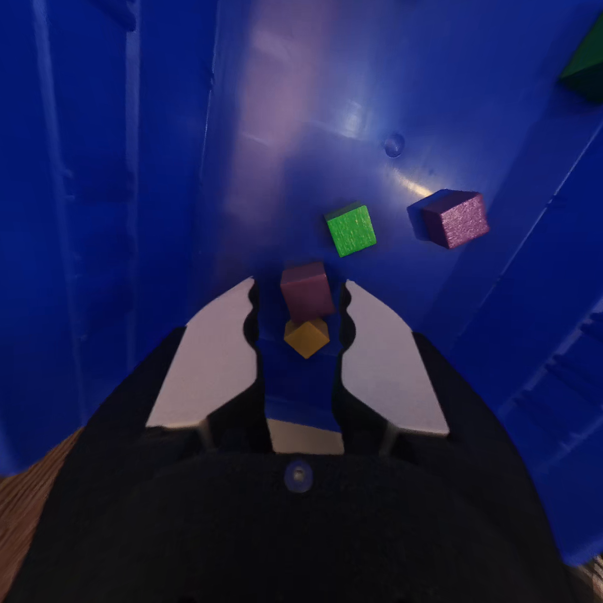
which one is more distant the spot at column 383, row 391 or the spot at column 543, row 304
(A) the spot at column 383, row 391
(B) the spot at column 543, row 304
(B) the spot at column 543, row 304
How far does the spot at column 427, row 163 sit from the spot at column 541, row 430?
(A) 3 cm
(B) 14 cm
(C) 30 cm
(D) 7 cm
(B) 14 cm
I want to know how far the spot at column 543, row 304 is from the spot at column 556, row 61.
(A) 45 cm
(B) 22 cm
(C) 91 cm
(D) 11 cm
(D) 11 cm
Report the depth value at the spot at column 541, row 430.
(A) 6 cm
(B) 50 cm
(C) 24 cm
(D) 12 cm
(D) 12 cm
